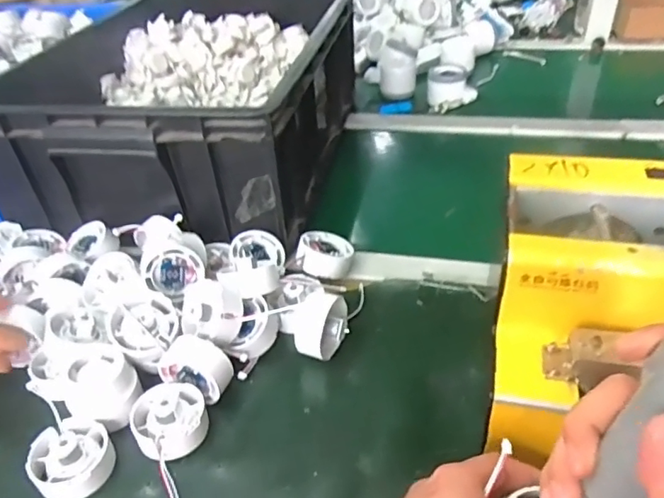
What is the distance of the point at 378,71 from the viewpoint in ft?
2.97

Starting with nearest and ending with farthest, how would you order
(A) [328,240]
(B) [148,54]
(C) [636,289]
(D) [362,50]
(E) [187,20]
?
(C) [636,289] → (A) [328,240] → (B) [148,54] → (E) [187,20] → (D) [362,50]

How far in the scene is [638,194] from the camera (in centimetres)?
37.3

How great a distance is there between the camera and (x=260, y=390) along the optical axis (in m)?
0.45

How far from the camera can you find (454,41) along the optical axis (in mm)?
967

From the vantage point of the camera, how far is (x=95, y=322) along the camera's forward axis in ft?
1.51

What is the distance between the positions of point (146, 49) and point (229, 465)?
0.60m

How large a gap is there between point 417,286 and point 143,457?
0.910 ft

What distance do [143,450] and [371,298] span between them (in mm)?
236

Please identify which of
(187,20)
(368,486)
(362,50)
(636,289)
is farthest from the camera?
(362,50)

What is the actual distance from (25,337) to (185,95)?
407mm

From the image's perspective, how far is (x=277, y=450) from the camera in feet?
1.33

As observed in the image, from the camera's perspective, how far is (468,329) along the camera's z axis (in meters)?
0.48

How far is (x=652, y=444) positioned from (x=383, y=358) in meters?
0.28

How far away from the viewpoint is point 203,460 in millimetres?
396

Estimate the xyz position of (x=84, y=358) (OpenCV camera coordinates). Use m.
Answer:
(-0.199, 0.089, 0.432)

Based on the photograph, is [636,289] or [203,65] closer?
[636,289]

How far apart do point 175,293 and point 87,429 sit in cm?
13.7

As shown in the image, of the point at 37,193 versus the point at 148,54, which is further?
the point at 148,54

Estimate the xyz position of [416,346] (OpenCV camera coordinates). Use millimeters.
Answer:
(73, 85, 469)

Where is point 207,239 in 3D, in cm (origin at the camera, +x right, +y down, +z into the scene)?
(-13.5, -1.0, 58.4)

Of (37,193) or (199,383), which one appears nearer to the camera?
(199,383)

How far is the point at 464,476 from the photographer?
293 millimetres
